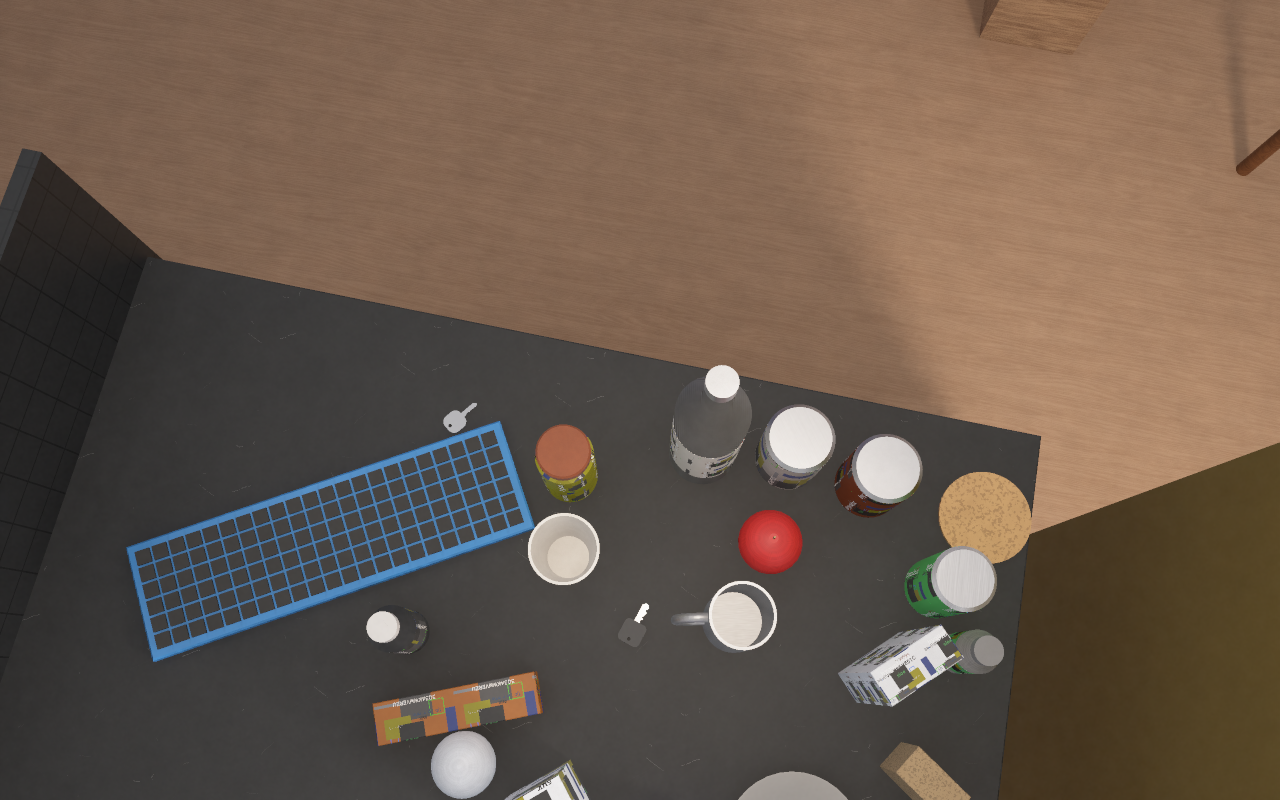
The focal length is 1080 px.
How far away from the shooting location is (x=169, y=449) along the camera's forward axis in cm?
123.6

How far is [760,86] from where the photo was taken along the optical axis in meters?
2.203

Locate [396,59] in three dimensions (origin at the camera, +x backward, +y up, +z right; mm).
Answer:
(-2215, 699, -500)

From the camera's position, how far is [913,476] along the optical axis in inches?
44.10

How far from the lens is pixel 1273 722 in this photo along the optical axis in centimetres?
103.9

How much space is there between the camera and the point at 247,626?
117.4 cm

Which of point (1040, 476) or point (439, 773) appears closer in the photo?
point (439, 773)

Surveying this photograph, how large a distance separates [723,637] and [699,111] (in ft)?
4.311

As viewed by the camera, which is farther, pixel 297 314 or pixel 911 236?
pixel 911 236

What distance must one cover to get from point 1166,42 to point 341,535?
1.970m

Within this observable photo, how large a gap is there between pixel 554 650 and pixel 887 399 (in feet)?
3.480

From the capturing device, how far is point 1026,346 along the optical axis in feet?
6.779

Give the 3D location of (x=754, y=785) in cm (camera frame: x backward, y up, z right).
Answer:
(-113.1, -40.4, 12.0)

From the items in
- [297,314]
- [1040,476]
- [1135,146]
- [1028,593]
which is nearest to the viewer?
[297,314]

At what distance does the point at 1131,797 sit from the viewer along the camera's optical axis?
129.2 centimetres

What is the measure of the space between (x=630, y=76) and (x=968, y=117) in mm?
691

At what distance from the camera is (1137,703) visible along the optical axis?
1.325m
